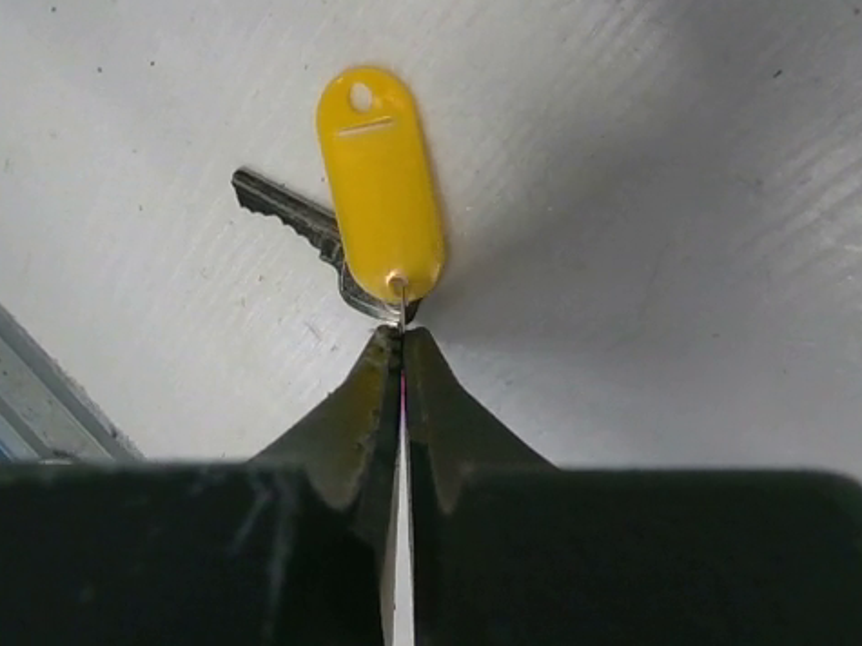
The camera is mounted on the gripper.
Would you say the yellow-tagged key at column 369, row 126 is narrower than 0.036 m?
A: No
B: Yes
B
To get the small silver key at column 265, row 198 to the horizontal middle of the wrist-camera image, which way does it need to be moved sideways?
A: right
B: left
A
